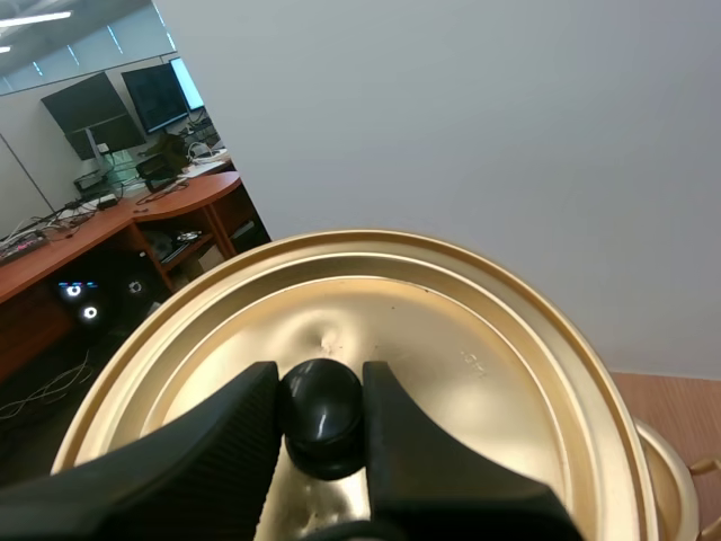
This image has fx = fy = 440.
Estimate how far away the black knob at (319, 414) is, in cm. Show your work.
Physical size: about 3.0 cm
Edges: (318, 358), (321, 479)
Size in pixels = sqrt((321 - 318)^2 + (479 - 358)^2) = 121 px
Distance from the camera = focal length * physical size / size in pixels = 440 * 3.0 / 121 = 10.9 cm
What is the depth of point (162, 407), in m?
0.154
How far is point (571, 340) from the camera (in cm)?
13.7
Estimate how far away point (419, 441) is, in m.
0.071
